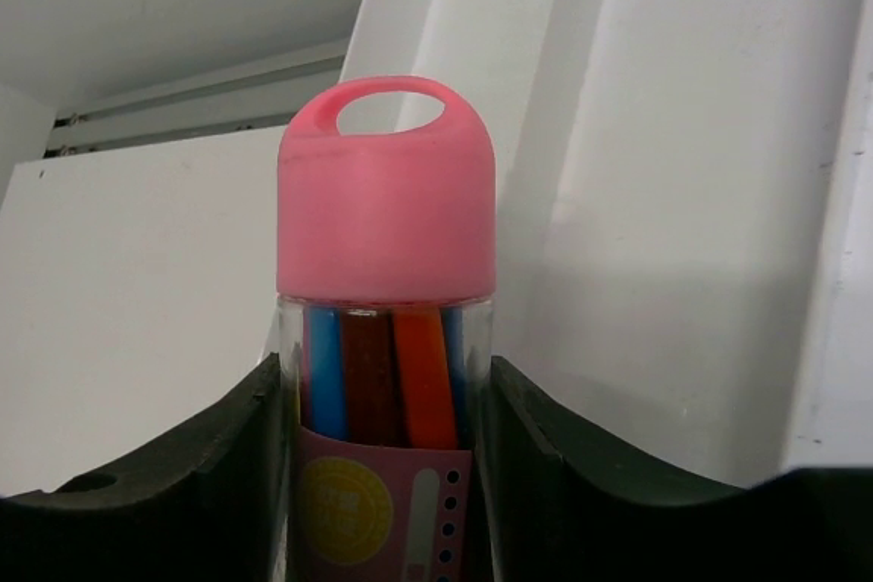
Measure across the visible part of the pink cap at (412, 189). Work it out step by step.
Real span ≈ 4.2 cm
Edge pixels: (279, 189), (493, 189)
Span in pixels = 493 − 279 = 214 px
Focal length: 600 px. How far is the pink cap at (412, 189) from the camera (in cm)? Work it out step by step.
Depth = focal length × real span ÷ span in pixels = 600 × 4.2 ÷ 214 = 11.8 cm
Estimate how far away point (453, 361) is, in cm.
11.0
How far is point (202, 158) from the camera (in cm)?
34.3
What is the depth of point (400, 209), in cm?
10.7
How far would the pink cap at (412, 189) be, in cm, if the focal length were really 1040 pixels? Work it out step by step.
Depth = focal length × real span ÷ span in pixels = 1040 × 4.2 ÷ 214 = 20.4 cm
